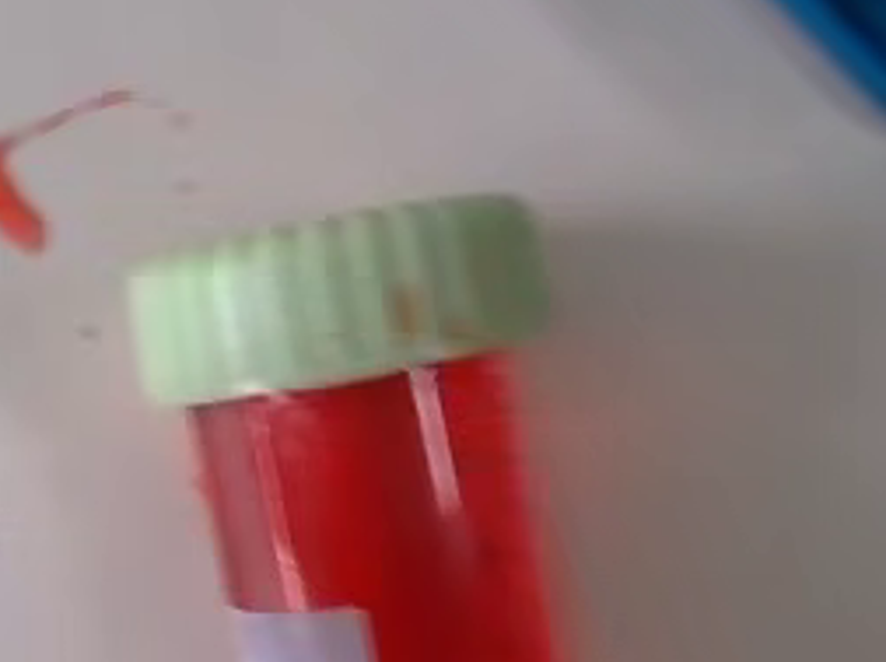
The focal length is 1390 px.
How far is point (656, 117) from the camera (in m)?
0.13
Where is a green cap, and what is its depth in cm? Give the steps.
Position in the image: (299, 306)
Endpoints: (138, 338), (541, 261)
Apparent size = √((541 - 138)² + (338 - 261)²) = 410 px
Actual size ≈ 3.4 cm
Distance from the camera = focal length · actual size / apparent size = 1390 · 3.4 / 410 = 11.5 cm
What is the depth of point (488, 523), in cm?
11.5
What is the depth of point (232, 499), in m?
0.12
